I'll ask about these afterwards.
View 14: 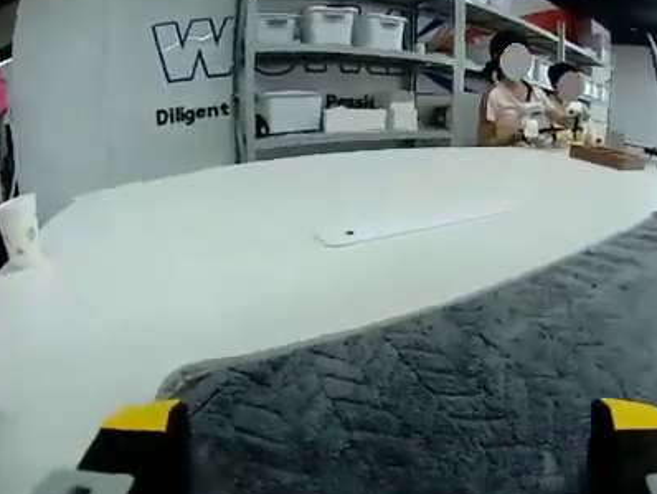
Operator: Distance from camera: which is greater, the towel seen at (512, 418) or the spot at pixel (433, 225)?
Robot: the spot at pixel (433, 225)
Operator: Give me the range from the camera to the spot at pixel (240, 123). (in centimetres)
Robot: around 229.9 centimetres
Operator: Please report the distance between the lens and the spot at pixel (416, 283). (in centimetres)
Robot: around 26.2 centimetres
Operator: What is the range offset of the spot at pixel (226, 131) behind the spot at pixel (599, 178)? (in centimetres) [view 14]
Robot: around 167.9 centimetres
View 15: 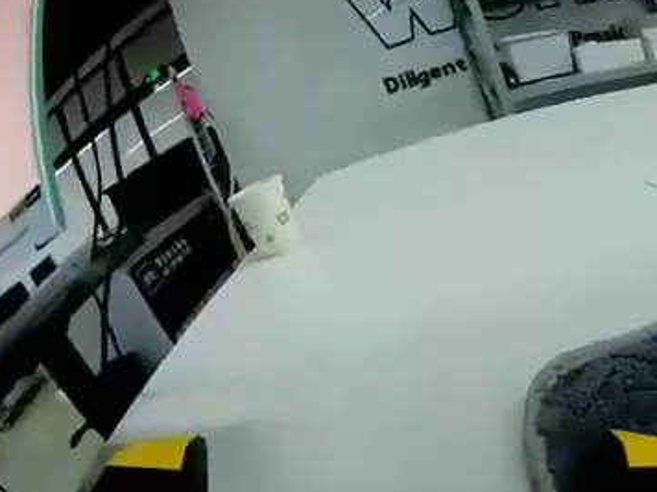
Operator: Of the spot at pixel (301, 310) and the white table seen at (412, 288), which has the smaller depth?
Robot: the white table seen at (412, 288)
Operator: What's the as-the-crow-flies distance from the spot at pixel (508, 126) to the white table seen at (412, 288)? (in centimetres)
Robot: around 55.4 centimetres
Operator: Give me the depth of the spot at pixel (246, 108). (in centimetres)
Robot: around 244.3 centimetres
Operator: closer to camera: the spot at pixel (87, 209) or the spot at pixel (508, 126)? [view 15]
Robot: the spot at pixel (508, 126)
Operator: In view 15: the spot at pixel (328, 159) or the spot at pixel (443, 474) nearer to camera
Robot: the spot at pixel (443, 474)
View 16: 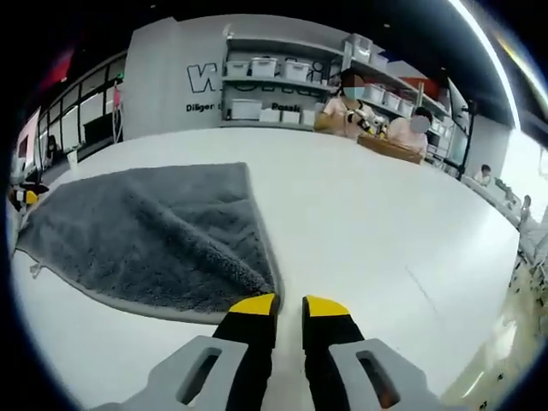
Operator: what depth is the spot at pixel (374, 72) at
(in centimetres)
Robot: around 187.6 centimetres
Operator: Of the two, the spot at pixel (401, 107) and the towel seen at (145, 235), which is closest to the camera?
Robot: the towel seen at (145, 235)
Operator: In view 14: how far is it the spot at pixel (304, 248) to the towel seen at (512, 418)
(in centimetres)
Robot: around 24.6 centimetres
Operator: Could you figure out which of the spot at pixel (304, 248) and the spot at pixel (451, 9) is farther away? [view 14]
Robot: the spot at pixel (451, 9)
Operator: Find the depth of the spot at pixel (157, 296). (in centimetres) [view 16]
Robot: around 10.3 centimetres
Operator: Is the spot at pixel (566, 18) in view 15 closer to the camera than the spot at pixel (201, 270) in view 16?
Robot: no
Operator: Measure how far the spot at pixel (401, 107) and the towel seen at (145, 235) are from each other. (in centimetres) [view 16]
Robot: around 334.1 centimetres
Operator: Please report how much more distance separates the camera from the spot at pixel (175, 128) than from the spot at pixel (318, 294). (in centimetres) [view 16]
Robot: around 204.9 centimetres
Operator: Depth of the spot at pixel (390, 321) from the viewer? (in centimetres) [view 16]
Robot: around 10.7 centimetres
